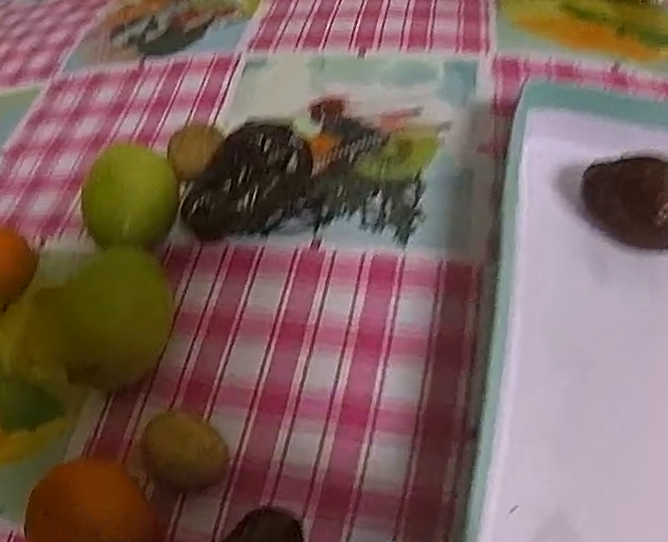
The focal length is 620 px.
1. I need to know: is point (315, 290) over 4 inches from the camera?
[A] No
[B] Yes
[B] Yes
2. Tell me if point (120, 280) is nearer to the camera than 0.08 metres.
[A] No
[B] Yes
[A] No
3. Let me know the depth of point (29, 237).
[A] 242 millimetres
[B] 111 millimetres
[A] 242 millimetres
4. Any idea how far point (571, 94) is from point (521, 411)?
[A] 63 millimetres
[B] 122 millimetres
[B] 122 millimetres
